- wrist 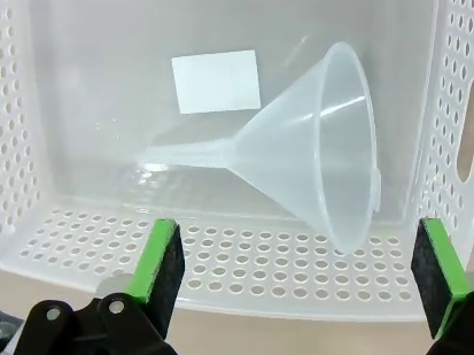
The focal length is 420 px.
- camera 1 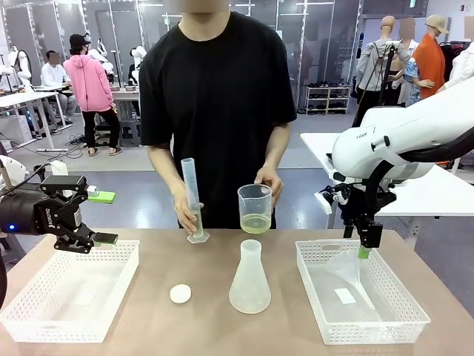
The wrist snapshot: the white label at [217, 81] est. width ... 4 cm
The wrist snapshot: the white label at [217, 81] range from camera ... 25 cm
